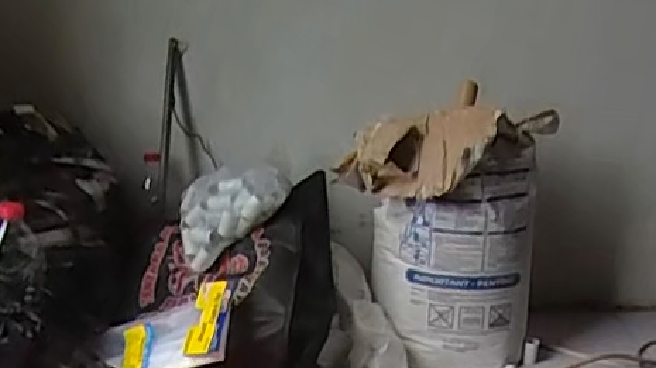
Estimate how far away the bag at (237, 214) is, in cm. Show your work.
Edges: (186, 263), (287, 178)
Actual size ~ 21.2 cm
Size in the image = sqrt((287 - 186)**2 + (263 - 178)**2) = 132 px
Focal length ~ 800 px
Depth = focal length * actual size / size in the image = 800 * 21.2 / 132 = 128.5 cm
